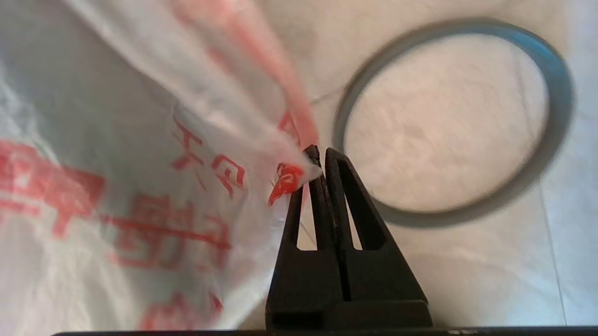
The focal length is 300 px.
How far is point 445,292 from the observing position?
0.49 meters

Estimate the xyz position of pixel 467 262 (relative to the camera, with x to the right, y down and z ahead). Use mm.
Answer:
(253, 144, 455)

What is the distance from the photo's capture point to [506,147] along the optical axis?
0.36 metres

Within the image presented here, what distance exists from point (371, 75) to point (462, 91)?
10.1 centimetres

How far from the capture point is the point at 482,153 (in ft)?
1.18

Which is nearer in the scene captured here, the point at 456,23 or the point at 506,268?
the point at 456,23

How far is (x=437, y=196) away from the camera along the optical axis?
396mm

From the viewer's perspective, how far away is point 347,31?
295 millimetres

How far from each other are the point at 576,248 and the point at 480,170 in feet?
0.71

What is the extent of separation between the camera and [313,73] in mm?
318

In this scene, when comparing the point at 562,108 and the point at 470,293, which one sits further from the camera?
the point at 470,293

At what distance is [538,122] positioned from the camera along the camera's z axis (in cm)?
33.8

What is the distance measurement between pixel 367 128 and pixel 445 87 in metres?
0.09

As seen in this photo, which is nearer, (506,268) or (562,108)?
(562,108)

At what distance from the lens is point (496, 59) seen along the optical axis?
1.002 ft

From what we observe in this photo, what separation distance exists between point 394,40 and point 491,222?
29.1 centimetres

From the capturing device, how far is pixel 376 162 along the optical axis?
1.213ft

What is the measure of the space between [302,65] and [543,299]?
0.54 m

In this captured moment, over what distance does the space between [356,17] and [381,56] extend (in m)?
0.05

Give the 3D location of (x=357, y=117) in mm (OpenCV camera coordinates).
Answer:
(63, -58, 340)

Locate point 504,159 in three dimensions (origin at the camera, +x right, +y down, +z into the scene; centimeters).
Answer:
(24.8, -1.0, 36.5)
